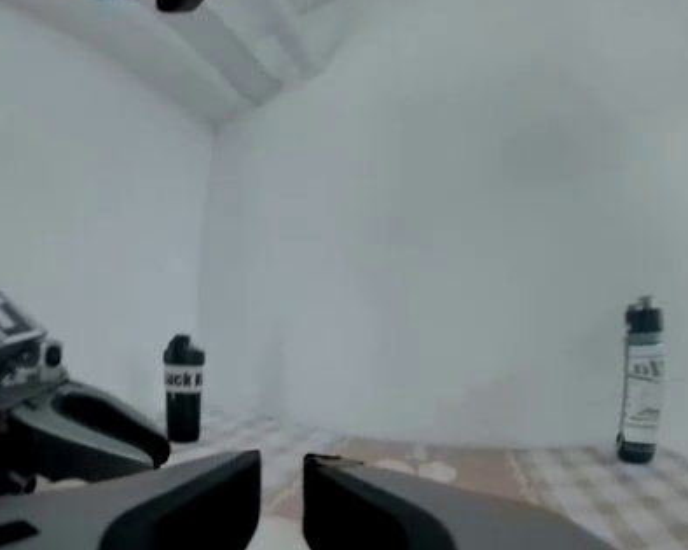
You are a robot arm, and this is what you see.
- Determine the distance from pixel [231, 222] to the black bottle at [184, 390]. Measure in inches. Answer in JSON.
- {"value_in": 23.2}
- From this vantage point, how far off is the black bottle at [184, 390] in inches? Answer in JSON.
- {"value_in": 16.1}
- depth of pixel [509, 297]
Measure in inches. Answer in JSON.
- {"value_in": 20.0}
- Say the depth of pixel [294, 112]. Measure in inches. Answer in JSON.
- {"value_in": 33.3}
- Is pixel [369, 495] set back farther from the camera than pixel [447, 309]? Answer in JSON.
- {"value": false}
